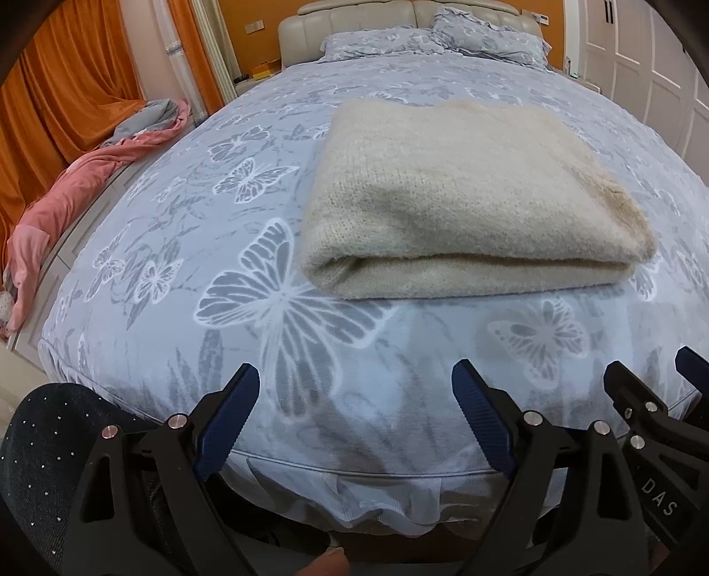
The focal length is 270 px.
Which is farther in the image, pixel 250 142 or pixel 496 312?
pixel 250 142

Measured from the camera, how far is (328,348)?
6.04 inches

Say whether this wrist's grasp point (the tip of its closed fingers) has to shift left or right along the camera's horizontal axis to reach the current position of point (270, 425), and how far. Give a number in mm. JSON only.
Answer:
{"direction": "left", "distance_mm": 47}

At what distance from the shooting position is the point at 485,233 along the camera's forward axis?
0.12 metres

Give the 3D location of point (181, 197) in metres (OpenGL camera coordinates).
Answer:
(-0.241, 0.127, -0.314)

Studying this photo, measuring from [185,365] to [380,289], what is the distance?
0.479ft

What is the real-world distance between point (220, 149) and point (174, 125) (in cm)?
139.8

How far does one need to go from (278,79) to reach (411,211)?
122.6cm

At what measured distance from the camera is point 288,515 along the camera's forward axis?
126 millimetres

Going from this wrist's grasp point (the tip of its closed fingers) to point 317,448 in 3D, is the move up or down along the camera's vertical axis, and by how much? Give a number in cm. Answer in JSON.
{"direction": "down", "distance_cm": 5.1}

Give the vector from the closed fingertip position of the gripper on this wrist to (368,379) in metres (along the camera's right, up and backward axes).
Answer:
(0.008, -0.014, -0.010)

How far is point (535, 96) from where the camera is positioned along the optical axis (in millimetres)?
444

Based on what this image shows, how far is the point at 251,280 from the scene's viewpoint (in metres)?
0.19

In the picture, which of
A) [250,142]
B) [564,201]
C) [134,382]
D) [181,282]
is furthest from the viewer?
[250,142]

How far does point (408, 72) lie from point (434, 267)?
33.51 inches

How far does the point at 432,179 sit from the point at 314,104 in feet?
1.65

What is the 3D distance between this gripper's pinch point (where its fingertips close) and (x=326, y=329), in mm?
36

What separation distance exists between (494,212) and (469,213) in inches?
0.50

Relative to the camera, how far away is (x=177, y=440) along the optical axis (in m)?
0.06

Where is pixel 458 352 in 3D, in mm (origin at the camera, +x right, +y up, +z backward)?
(58, -35, -139)

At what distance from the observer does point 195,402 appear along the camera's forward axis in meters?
0.15

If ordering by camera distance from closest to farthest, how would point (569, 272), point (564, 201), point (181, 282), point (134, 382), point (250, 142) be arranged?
1. point (564, 201)
2. point (569, 272)
3. point (134, 382)
4. point (181, 282)
5. point (250, 142)

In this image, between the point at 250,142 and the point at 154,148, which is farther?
the point at 154,148

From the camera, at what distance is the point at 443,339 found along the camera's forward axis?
0.476 feet

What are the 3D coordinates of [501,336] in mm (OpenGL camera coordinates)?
(85, -28, -139)

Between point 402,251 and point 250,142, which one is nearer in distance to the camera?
point 402,251

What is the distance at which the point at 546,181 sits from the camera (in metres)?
0.12
